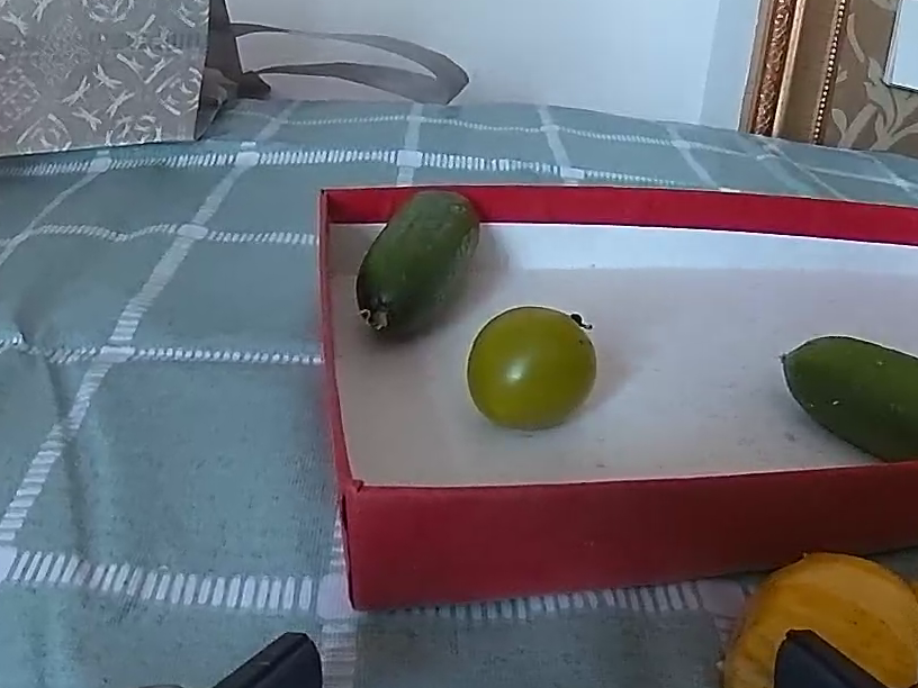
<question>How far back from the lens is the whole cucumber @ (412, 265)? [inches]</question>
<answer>Approx. 10.5 inches</answer>
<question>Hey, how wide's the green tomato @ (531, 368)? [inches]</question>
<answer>Approx. 1.4 inches</answer>
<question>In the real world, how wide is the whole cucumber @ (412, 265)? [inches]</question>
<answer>Approx. 1.3 inches</answer>
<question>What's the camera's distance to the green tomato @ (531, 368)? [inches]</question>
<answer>Approx. 8.8 inches</answer>
